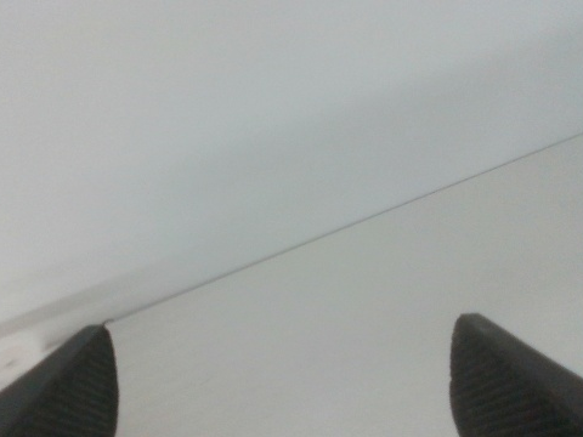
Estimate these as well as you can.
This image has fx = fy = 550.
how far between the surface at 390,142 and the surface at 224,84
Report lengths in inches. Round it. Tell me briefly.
They're about 9 inches apart.
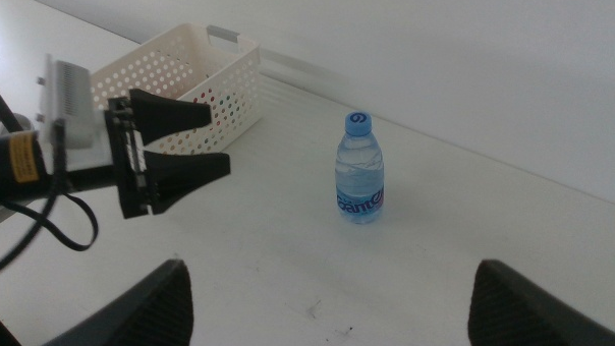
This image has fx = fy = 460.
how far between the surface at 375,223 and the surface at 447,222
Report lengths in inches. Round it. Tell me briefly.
They're about 4 inches apart.
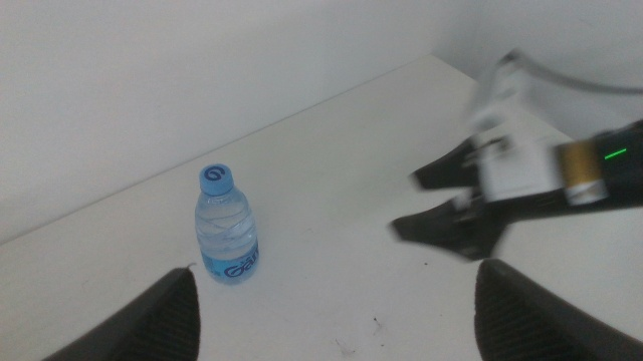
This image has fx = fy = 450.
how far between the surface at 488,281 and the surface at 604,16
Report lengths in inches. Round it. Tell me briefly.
They're about 32 inches apart.
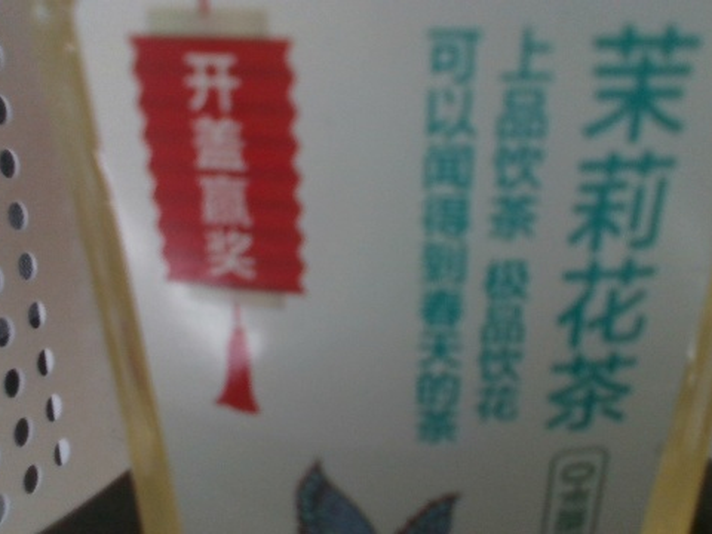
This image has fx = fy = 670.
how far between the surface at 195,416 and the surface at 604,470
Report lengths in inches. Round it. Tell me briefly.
They're about 2 inches apart.
